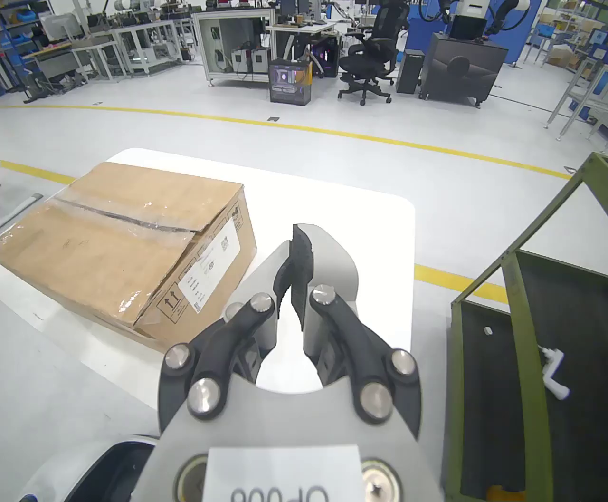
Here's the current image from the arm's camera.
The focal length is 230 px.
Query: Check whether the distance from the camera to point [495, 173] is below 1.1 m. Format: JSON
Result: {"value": false}
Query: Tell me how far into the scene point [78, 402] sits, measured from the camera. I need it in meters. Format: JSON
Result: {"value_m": 0.79}
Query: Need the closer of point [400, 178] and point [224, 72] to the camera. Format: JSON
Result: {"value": "point [400, 178]"}
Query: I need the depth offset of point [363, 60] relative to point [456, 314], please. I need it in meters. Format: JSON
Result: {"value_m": 1.73}
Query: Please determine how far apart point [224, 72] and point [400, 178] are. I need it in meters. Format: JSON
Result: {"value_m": 2.95}
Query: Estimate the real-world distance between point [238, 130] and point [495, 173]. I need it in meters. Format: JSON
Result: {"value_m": 2.34}
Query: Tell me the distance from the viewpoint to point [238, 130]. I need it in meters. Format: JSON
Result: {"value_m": 2.26}
